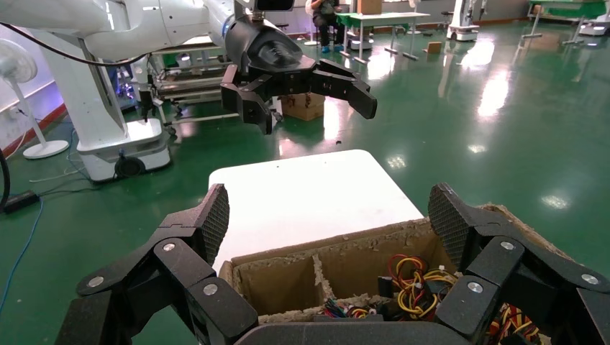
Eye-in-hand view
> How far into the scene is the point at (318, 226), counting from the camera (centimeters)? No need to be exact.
85 cm.
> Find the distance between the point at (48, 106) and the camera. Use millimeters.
3479 mm.
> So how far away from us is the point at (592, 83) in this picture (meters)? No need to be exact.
3.82 m.
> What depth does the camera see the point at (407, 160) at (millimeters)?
2453 mm.
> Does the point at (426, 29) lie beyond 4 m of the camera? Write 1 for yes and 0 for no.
1
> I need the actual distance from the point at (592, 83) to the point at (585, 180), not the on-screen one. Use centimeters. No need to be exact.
257 cm.
